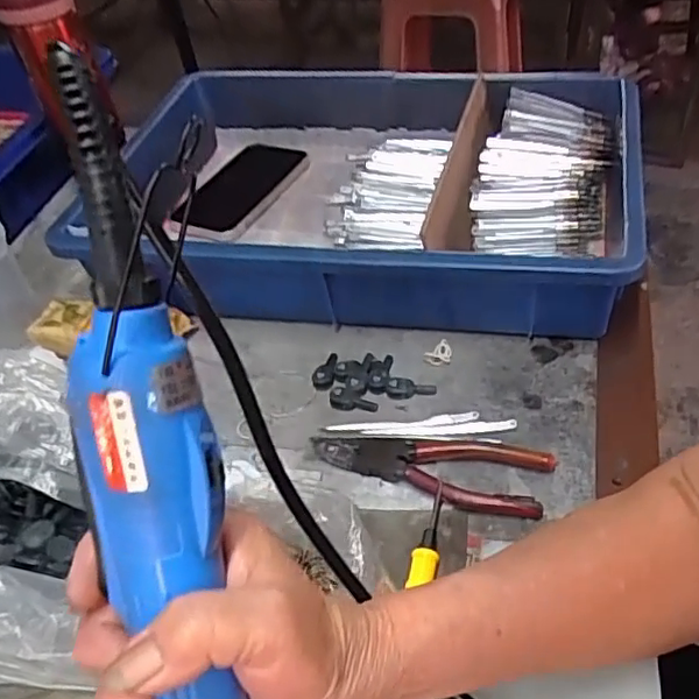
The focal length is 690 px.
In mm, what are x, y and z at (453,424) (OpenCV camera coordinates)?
(70, 51, 451)

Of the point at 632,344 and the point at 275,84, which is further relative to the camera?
the point at 275,84

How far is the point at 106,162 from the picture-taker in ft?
0.669

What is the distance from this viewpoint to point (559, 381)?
18.45 inches

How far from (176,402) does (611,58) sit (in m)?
1.803

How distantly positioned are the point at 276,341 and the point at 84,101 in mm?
346

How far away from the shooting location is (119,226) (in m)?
0.205

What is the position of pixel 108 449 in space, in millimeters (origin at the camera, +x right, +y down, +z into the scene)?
(-69, 30, 208)

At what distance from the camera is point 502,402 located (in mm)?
462

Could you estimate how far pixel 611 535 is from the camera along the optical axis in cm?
28.5

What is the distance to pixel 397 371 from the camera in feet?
1.634

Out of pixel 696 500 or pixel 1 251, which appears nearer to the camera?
pixel 696 500

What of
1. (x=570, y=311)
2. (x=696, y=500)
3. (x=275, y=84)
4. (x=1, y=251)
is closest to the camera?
(x=696, y=500)

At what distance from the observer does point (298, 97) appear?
696 mm

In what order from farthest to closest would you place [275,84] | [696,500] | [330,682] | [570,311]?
[275,84] > [570,311] > [696,500] > [330,682]

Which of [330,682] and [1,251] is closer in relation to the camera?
[330,682]

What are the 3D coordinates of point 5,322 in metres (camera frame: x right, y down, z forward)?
(-0.257, -0.017, 0.559)

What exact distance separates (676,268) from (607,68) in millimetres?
619

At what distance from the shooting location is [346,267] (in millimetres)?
481

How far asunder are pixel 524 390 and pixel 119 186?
1.075ft

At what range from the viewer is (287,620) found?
0.217 metres

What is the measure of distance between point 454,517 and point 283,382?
0.171 m
